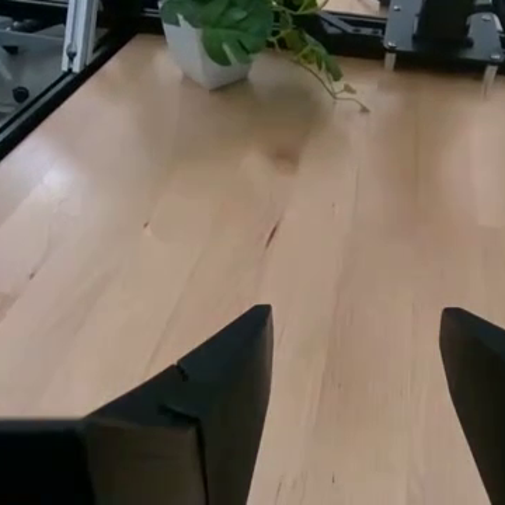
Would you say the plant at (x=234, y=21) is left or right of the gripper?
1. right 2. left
2. left
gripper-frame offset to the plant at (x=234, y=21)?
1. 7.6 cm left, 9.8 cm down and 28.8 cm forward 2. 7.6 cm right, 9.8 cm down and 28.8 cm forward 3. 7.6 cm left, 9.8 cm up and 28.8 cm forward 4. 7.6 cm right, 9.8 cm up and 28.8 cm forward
3. 7.6 cm left, 9.8 cm up and 28.8 cm forward
